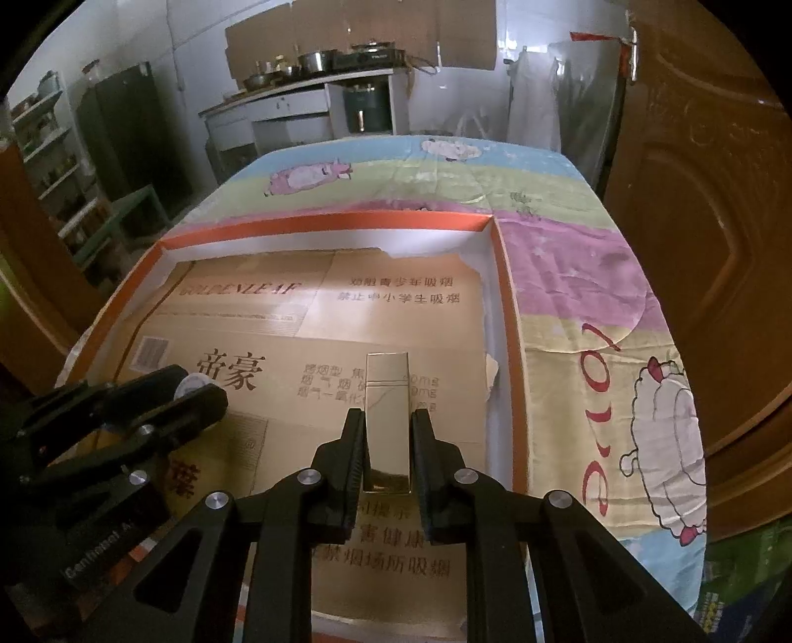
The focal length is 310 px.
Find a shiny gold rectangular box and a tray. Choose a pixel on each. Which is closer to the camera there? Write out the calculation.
Shiny gold rectangular box: pixel (387, 415), depth ~ 11.3 cm
Tray: pixel (504, 307), depth ~ 14.4 cm
Compare the depths: 11.3 < 14.4
Closer to the camera: shiny gold rectangular box
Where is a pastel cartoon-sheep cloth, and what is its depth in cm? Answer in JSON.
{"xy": [594, 276], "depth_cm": 18.8}
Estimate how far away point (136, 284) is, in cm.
20.3
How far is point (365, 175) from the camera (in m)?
0.32
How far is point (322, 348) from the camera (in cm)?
16.1
